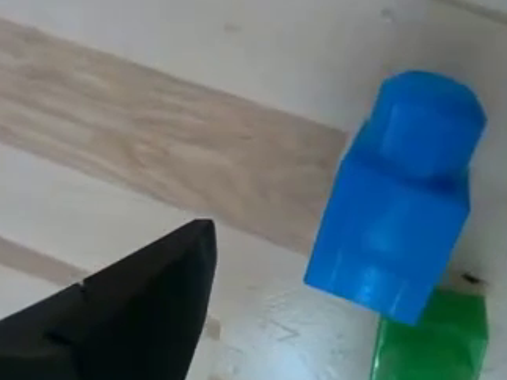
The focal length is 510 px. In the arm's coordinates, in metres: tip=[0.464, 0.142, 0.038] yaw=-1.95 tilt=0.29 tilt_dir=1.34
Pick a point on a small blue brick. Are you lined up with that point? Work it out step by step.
Small blue brick: at (391, 204)
Going straight down, the gripper lands at: (380, 214)
Error right in the image: about 0.002 m
Error up in the image: about 0.003 m
Image right, in the arm's axes = (cos(yaw), sin(yaw)) = (cos(-1.95), sin(-1.95)) = (-0.370, -0.929)
Image up, in the arm's axes = (-sin(yaw), cos(yaw)) = (0.929, -0.370)
Move = error right * image right + error up * image up = 0.002 * (-0.370, -0.929) + 0.003 * (0.929, -0.370) = (0.002, -0.003) m
Target = tip + move = (0.464, 0.142) + (0.002, -0.003) = (0.466, 0.139) m
Length of the move = sqrt(0.002^2 + (-0.003)^2) = 0.004 m
Lined up (within 0.02 m)? 0.004 < 0.02, so yes
